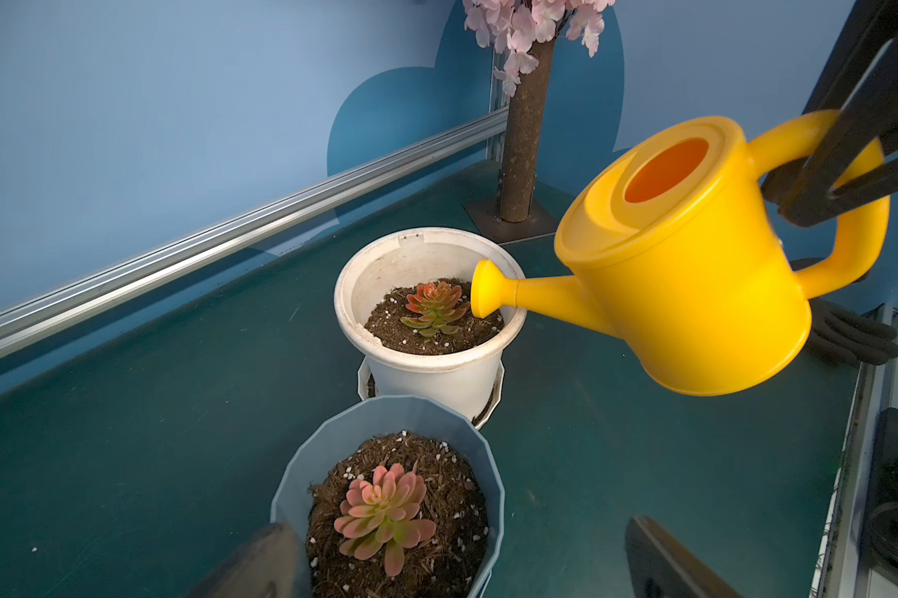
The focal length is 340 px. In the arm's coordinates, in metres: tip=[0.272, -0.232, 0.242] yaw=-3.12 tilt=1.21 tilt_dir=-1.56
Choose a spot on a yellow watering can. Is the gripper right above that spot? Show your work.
Yellow watering can: at (669, 246)
Where the gripper would land: below the image
Error right in the image ~ 0.093 m
Error up in the image ~ 0.102 m
Image right, in the arm's axes = (cos(yaw), sin(yaw)) = (cos(-3.12), sin(-3.12)) = (-1.000, -0.022)
Image up, in the arm's axes = (-sin(yaw), cos(yaw)) = (0.022, -1.000)
Move = error right * image right + error up * image up = 0.093 * (-1.000, -0.022) + 0.102 * (0.022, -1.000) = (-0.091, -0.104) m
New position = tip + move = (0.272, -0.232) + (-0.091, -0.104) = (0.181, -0.336) m
Distance to move = sqrt((-0.091)**2 + (-0.104)**2) = 0.138 m
Lined up (within 0.02 m)? 0.138 >= 0.02, so no
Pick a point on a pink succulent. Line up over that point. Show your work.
Pink succulent: at (381, 505)
Where the gripper would land: below the image
Error right in the image ~ -0.049 m
Error up in the image ~ 0.043 m
Image right, in the arm's axes = (cos(yaw), sin(yaw)) = (cos(-3.12), sin(-3.12)) = (-1.000, -0.022)
Image up, in the arm's axes = (-sin(yaw), cos(yaw)) = (0.022, -1.000)
Move = error right * image right + error up * image up = -0.049 * (-1.000, -0.022) + 0.043 * (0.022, -1.000) = (0.050, -0.042) m
New position = tip + move = (0.272, -0.232) + (0.050, -0.042) = (0.322, -0.274) m
Distance to move = sqrt(0.050**2 + (-0.042)**2) = 0.065 m
Lined up already (within 0.02 m)? 0.065 >= 0.02, so no
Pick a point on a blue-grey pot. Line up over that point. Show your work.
Blue-grey pot: at (387, 414)
Where the gripper would land: below the image
Error right in the image ~ -0.052 m
Error up in the image ~ 0.100 m
Image right, in the arm's axes = (cos(yaw), sin(yaw)) = (cos(-3.12), sin(-3.12)) = (-1.000, -0.022)
Image up, in the arm's axes = (-sin(yaw), cos(yaw)) = (0.022, -1.000)
Move = error right * image right + error up * image up = -0.052 * (-1.000, -0.022) + 0.100 * (0.022, -1.000) = (0.054, -0.099) m
New position = tip + move = (0.272, -0.232) + (0.054, -0.099) = (0.326, -0.331) m
Distance to move = sqrt(0.054**2 + (-0.099)**2) = 0.113 m
Lined up already (within 0.02 m)? 0.113 >= 0.02, so no
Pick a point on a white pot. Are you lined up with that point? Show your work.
White pot: at (432, 252)
Where the gripper would land: below the image
Error right in the image ~ -0.027 m
Error up in the image ~ 0.259 m
Image right, in the arm's axes = (cos(yaw), sin(yaw)) = (cos(-3.12), sin(-3.12)) = (-1.000, -0.022)
Image up, in the arm's axes = (-sin(yaw), cos(yaw)) = (0.022, -1.000)
Move = error right * image right + error up * image up = -0.027 * (-1.000, -0.022) + 0.259 * (0.022, -1.000) = (0.033, -0.258) m
New position = tip + move = (0.272, -0.232) + (0.033, -0.258) = (0.305, -0.490) m
Distance to move = sqrt(0.033**2 + (-0.258)**2) = 0.260 m
Lined up (within 0.02 m)? 0.260 >= 0.02, so no
